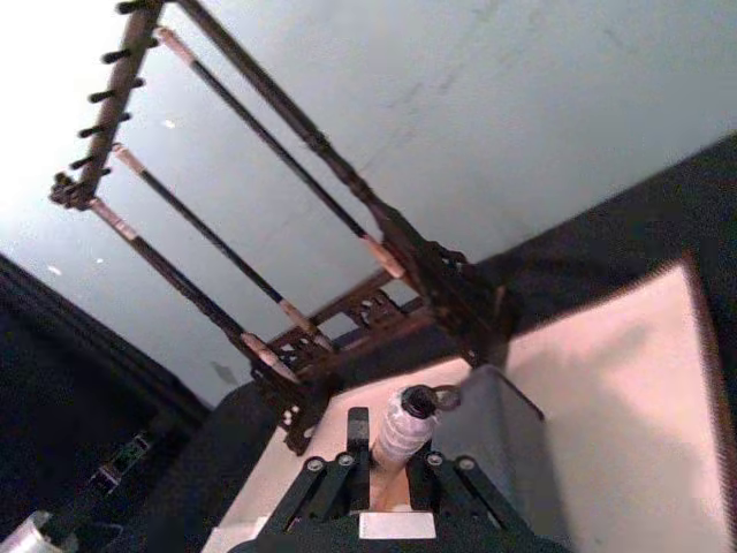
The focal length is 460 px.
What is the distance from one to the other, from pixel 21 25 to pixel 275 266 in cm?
43.4

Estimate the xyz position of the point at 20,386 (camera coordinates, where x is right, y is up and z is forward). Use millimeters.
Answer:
(-715, -227, 929)

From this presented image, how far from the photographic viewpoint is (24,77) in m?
0.625

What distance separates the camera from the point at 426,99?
404 mm

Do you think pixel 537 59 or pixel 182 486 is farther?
pixel 182 486

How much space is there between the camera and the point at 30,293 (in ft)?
3.305

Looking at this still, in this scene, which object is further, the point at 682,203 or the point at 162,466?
the point at 162,466

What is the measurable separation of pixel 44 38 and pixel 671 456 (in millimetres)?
749

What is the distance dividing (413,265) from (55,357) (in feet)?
3.298

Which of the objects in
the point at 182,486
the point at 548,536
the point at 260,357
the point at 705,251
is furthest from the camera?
the point at 182,486

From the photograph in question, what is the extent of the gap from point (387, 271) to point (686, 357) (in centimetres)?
18.0

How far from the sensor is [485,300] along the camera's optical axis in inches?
13.70

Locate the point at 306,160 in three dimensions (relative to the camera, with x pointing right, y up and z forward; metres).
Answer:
(-0.065, 0.129, 0.504)

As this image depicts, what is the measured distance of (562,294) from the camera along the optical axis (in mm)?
331

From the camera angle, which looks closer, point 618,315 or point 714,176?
point 618,315

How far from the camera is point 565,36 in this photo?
331 mm

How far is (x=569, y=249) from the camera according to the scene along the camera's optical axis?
1.213ft

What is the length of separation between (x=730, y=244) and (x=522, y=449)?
0.537 feet

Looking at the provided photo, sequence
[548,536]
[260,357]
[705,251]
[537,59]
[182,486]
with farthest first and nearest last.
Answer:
[182,486]
[260,357]
[537,59]
[705,251]
[548,536]

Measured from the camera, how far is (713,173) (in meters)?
0.306

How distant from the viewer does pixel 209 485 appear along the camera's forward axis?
641 millimetres

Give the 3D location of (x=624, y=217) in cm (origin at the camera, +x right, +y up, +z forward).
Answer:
(20.0, 4.6, 34.8)

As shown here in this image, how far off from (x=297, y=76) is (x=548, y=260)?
29.3 centimetres
